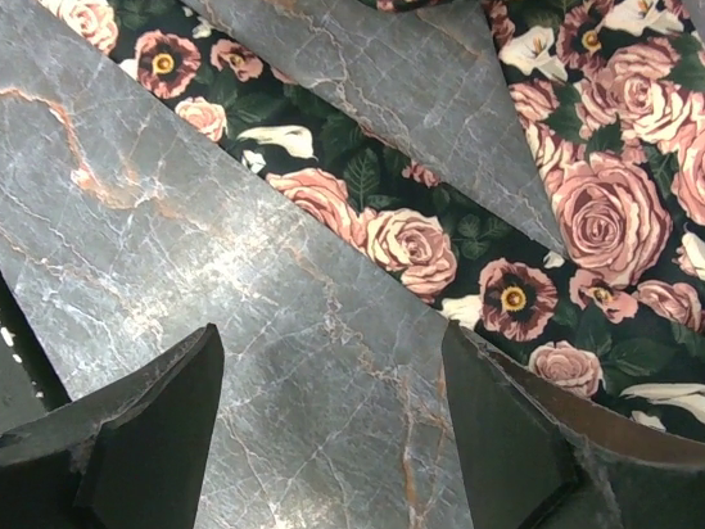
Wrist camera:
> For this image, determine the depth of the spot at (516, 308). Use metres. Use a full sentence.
The spot at (516, 308) sits 0.160 metres from the camera.
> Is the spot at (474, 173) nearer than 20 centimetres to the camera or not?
yes
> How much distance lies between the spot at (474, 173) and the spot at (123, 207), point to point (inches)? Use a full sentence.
The direct distance between the spot at (474, 173) and the spot at (123, 207) works out to 4.6 inches.
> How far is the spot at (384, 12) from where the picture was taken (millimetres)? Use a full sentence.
From where the picture was taken, the spot at (384, 12) is about 179 millimetres away.
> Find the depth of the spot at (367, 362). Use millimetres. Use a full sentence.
In this image, the depth of the spot at (367, 362) is roughly 170 millimetres.
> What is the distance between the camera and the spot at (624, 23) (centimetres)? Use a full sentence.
The distance from the camera to the spot at (624, 23) is 16.6 centimetres.
